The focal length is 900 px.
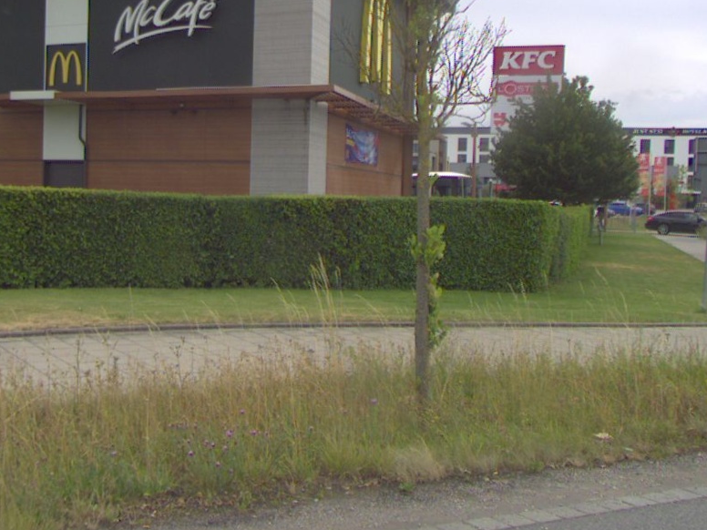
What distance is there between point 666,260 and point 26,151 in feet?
61.8

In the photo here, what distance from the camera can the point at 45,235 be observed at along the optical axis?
550 inches

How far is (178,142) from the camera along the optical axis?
23.1 metres

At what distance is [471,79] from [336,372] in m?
2.53

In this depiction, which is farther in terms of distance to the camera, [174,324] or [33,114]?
[33,114]

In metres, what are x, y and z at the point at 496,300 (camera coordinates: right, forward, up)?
(2.28, 15.71, -0.55)

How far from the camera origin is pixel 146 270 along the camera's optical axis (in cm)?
1489

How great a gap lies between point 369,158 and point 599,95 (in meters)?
13.6

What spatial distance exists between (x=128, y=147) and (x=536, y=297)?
39.1 feet

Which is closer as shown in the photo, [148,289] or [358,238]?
[148,289]

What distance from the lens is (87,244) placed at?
14.3 metres

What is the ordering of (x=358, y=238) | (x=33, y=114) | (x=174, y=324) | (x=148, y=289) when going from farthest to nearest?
(x=33, y=114)
(x=358, y=238)
(x=148, y=289)
(x=174, y=324)

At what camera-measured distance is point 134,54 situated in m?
23.3

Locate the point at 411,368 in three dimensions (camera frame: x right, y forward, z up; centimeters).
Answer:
(44, 762, -81)

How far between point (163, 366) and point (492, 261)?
11174 millimetres

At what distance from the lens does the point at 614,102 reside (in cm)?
3708

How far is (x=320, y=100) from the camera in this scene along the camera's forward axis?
22.8 metres

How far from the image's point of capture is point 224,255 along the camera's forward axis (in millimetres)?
15510

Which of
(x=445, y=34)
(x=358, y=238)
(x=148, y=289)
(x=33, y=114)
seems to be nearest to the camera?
(x=445, y=34)

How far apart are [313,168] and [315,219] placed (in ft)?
22.2

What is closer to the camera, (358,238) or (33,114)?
(358,238)

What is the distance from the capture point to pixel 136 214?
14632 millimetres

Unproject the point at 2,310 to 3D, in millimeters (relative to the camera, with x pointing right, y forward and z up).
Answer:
(-4221, 10419, -554)
